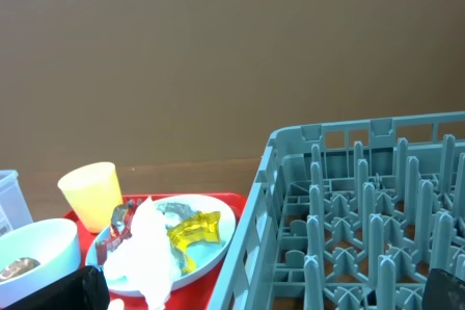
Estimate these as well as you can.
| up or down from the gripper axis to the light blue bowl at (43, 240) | Down. |
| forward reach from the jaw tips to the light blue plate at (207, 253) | 23.4 centimetres. |
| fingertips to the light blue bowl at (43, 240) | 43.9 centimetres. |
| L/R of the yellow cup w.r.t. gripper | Left. |
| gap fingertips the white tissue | 27.9 centimetres. |
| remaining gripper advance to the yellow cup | 31.3 centimetres. |
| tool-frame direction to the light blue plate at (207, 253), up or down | Down. |
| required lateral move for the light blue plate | Left. |
